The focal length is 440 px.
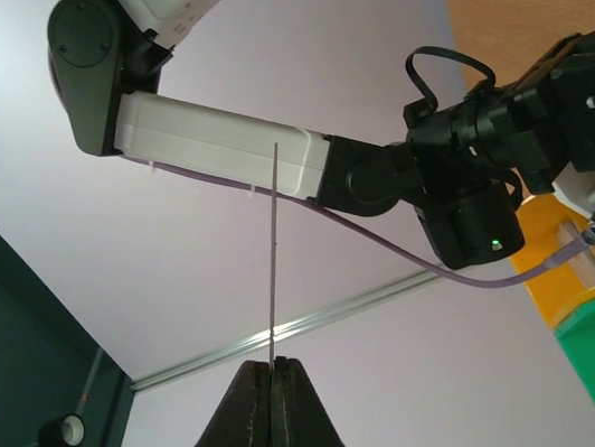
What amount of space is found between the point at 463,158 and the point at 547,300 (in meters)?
0.338

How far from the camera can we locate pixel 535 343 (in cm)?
77.1

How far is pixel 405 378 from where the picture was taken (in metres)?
0.813

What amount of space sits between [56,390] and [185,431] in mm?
2245

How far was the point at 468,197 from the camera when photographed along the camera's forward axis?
34.9 centimetres

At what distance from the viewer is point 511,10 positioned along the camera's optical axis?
0.486 meters

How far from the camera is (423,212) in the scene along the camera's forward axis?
357mm

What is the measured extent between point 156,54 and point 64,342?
9.997 feet

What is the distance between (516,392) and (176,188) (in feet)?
2.214

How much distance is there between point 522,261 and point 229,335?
65.6 cm

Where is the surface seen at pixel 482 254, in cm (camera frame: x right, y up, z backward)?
(14.5, -2.5, -35.2)

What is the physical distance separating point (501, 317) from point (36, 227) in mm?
910

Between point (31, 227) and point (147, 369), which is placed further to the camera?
point (147, 369)

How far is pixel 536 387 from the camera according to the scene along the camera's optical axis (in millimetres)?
712

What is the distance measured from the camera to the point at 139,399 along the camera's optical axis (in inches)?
40.67

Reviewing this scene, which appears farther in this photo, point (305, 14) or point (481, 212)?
point (305, 14)

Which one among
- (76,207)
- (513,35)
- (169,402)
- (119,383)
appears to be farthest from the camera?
(119,383)

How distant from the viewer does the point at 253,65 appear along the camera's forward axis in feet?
2.329

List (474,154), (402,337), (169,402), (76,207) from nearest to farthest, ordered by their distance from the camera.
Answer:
(474,154) → (76,207) → (402,337) → (169,402)

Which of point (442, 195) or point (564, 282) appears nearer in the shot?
point (442, 195)

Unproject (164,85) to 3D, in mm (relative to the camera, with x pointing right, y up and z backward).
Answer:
(-219, 227, -711)

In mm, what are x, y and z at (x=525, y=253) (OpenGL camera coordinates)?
(299, -40, -593)

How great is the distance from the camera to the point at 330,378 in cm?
87.7
